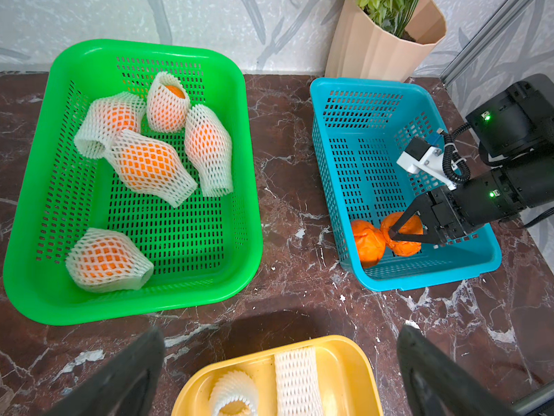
Q: Estimate the camera's range to the yellow tray at (354, 360). Use cm.
A: about 31.9cm
Q: Estimate the camera's range to the bare orange at (402, 234). Use cm.
A: about 36.1cm
Q: Estimate the camera's range to the green basket at (128, 309). Use cm.
A: about 24.3cm
Q: Estimate the camera's range to the spot at (403, 344). Use cm.
A: about 9.0cm
